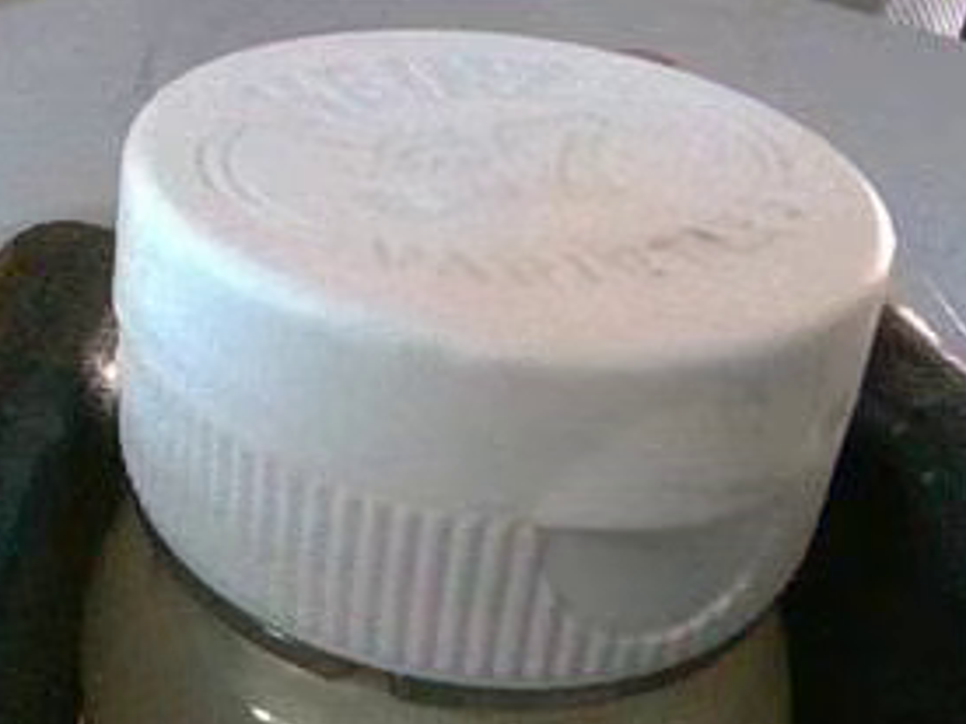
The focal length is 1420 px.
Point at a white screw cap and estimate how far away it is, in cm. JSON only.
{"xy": [502, 320], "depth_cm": 5.7}
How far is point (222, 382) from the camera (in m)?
0.061
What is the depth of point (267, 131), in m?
0.072
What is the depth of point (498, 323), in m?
0.057
